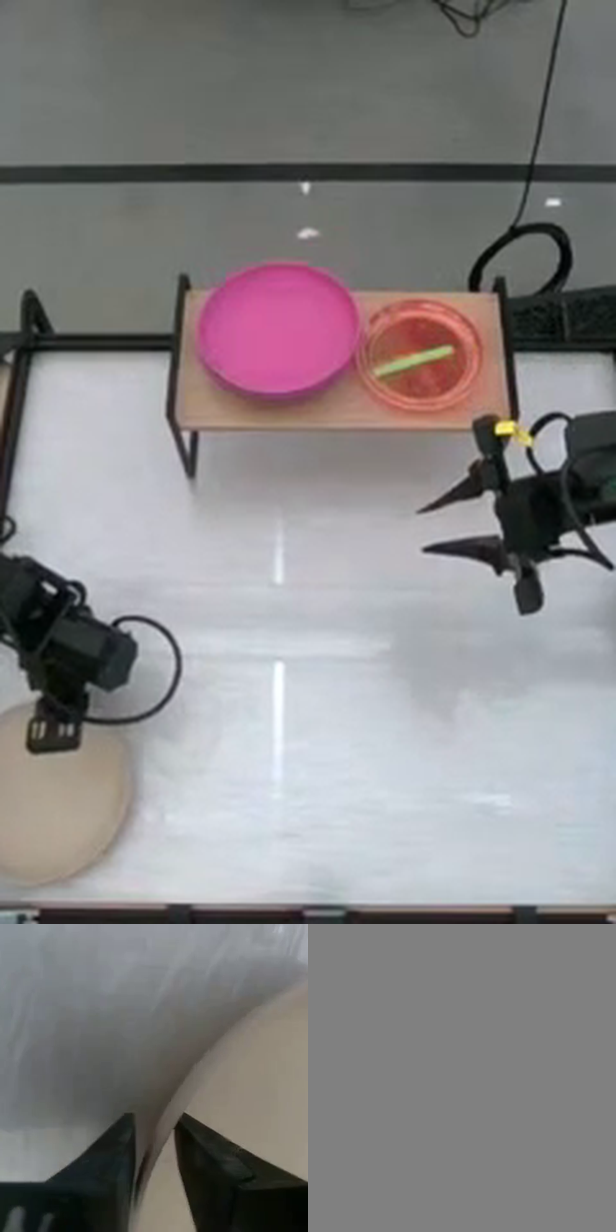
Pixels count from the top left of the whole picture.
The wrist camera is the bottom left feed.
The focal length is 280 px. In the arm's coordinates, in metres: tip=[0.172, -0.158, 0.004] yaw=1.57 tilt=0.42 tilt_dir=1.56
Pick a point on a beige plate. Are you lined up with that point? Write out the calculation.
Beige plate: at (298, 1078)
Going straight down, the gripper lands at: (150, 1124)
Gap right in the image ~ 0.080 m
Gap up in the image ~ 0.009 m
Image right, in the arm's axes = (cos(yaw), sin(yaw)) = (cos(1.57), sin(1.57)) = (0.001, 1.000)
Image up, in the arm's axes = (-sin(yaw), cos(yaw)) = (-1.000, 0.001)
Move = gap right * image right + gap up * image up = 0.080 * (0.001, 1.000) + 0.009 * (-1.000, 0.001) = (-0.009, 0.080) m
Target = tip + move = (0.172, -0.158) + (-0.009, 0.080) = (0.163, -0.078) m
Length of the move = sqrt((-0.009)**2 + 0.080**2) = 0.081 m
Lined up (within 0.02 m)? 0.081 >= 0.02, so no
